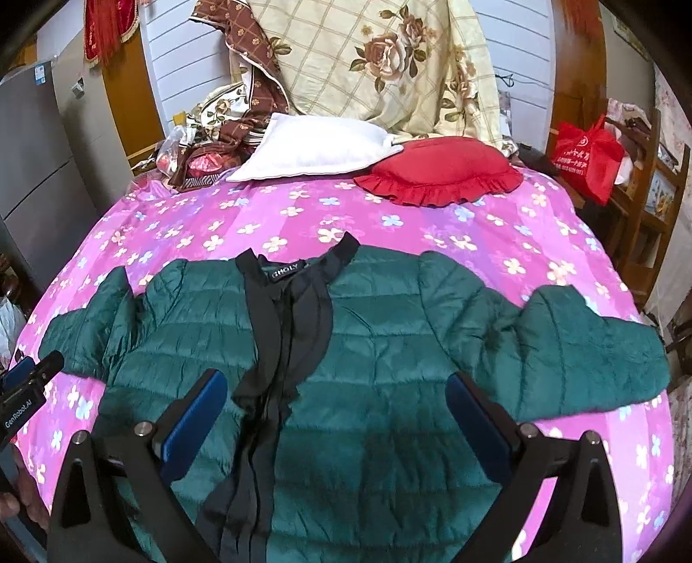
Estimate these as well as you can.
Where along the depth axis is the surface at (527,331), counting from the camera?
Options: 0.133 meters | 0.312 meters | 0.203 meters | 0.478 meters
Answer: 0.203 meters
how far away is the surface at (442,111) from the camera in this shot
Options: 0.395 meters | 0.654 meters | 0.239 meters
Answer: 0.654 meters
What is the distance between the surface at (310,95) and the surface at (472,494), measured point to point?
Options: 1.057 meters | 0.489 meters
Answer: 1.057 meters
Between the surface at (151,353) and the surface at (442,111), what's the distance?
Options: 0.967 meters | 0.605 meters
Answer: 0.967 meters
